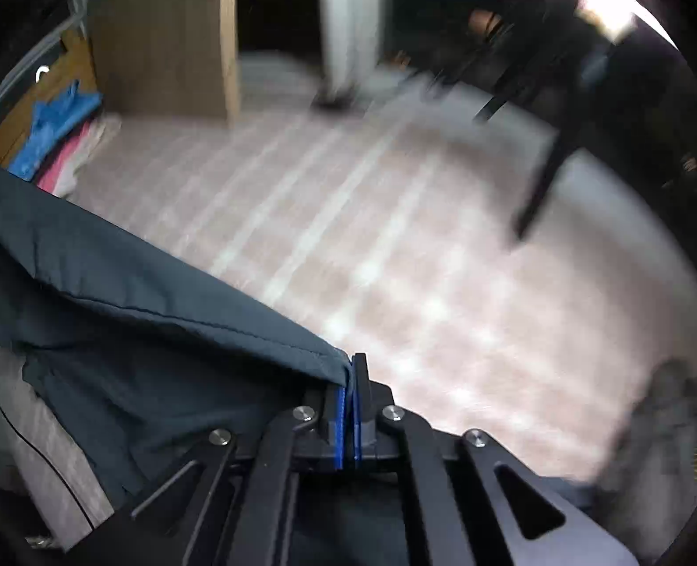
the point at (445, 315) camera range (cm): 17.8
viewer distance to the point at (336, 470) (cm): 6.2
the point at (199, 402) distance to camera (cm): 11.6
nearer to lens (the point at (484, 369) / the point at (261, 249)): point at (484, 369)
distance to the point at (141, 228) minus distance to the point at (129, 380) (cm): 11.4
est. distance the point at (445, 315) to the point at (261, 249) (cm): 14.6
